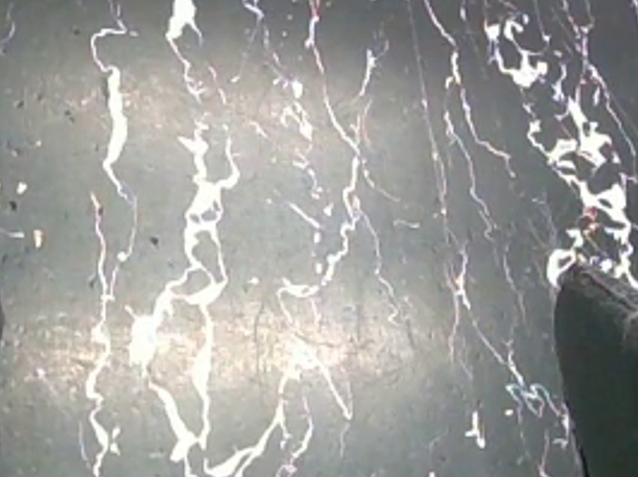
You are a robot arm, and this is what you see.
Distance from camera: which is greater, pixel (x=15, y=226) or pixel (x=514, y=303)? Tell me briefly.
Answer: Farther: pixel (x=514, y=303)
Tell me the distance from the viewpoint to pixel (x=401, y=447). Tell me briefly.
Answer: Roughly 17.1 inches from the viewpoint.
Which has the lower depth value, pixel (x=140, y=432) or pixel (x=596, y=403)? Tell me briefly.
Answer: Going with pixel (x=596, y=403).
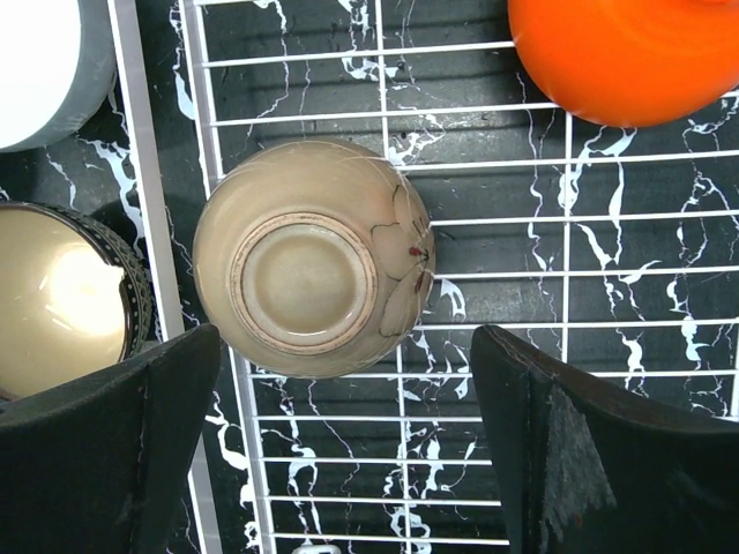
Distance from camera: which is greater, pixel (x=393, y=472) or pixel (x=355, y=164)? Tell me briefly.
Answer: Farther: pixel (x=393, y=472)
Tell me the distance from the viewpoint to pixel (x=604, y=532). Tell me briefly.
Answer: Roughly 2.9 inches from the viewpoint.
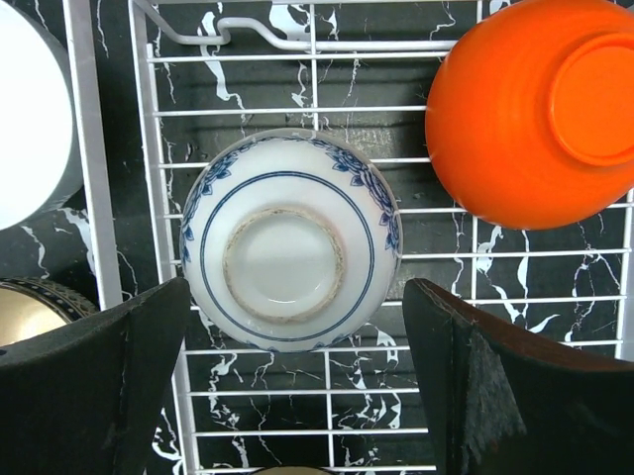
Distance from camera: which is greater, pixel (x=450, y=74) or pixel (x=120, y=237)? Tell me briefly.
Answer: Farther: pixel (x=120, y=237)
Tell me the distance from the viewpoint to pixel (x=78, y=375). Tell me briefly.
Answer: Roughly 3.0 inches from the viewpoint.
